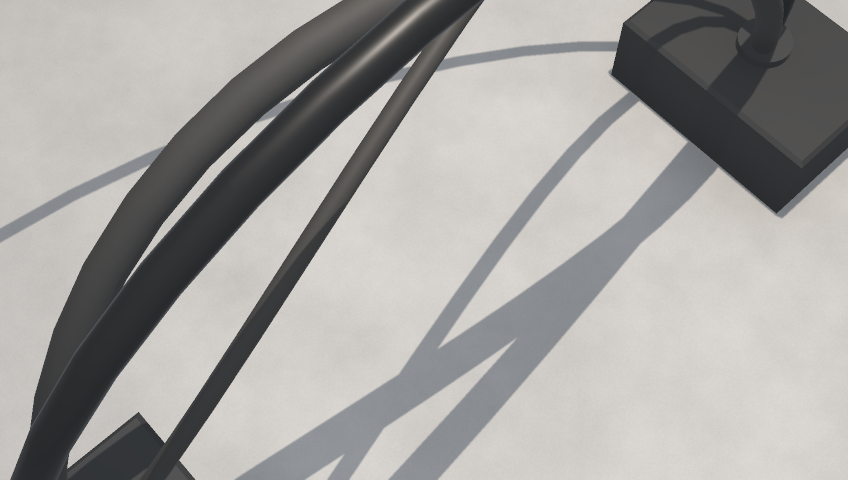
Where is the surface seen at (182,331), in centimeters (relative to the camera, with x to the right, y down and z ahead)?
(-11.2, 4.3, 54.9)

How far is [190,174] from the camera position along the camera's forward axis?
0.966 feet

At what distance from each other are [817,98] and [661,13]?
8.4 centimetres

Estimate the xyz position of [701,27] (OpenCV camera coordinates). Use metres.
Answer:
(0.133, -0.102, 0.565)

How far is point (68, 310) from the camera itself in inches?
12.27

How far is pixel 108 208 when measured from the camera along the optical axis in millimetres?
578

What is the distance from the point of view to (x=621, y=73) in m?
0.60

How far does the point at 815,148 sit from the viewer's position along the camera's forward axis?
1.754 feet

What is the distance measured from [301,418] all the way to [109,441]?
0.423 ft

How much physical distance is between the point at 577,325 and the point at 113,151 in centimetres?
24.6

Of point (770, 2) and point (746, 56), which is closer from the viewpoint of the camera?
point (770, 2)

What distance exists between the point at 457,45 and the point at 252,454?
0.24 m

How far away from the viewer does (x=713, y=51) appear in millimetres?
559

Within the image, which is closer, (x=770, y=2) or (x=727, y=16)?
(x=770, y=2)

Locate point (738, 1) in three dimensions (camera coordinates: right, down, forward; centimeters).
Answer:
(15.2, -11.5, 57.2)

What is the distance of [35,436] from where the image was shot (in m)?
0.26

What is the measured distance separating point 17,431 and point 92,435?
0.03 m

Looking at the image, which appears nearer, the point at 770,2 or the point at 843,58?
the point at 770,2

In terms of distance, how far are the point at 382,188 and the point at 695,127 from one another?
0.513 feet

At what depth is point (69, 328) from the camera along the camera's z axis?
0.31 meters

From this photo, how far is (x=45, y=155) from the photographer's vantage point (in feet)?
1.94
